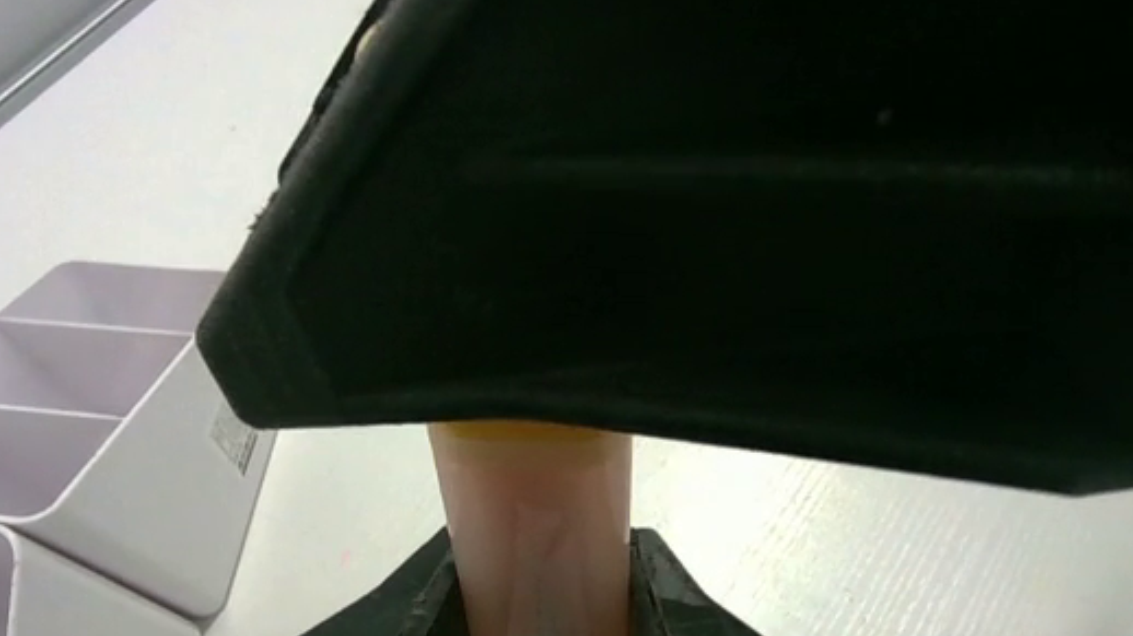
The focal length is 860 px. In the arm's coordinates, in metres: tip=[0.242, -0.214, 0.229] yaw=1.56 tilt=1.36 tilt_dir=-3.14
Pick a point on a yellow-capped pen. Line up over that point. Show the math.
Yellow-capped pen: pixel (536, 492)
Spot straight below the gripper: (550, 541)
Error right in the picture: about 0.003 m
Error up in the picture: about -0.011 m (measured in the arm's xy plane; from this camera angle, the point appears above the landing spot)
Picture right, in the arm's axes = (cos(yaw), sin(yaw)) = (cos(1.56), sin(1.56)) = (0.011, 1.000)
Picture up, in the arm's axes = (-sin(yaw), cos(yaw)) = (-1.000, 0.011)
Move = error right * picture right + error up * picture up = 0.003 * (0.011, 1.000) + (-0.011) * (-1.000, 0.011) = (0.011, 0.003) m
Target = tip + move = (0.242, -0.214) + (0.011, 0.003) = (0.253, -0.211) m
Distance to move = sqrt(0.011^2 + 0.003^2) = 0.011 m
Already lined up (within 0.02 m)? 0.011 < 0.02, so yes
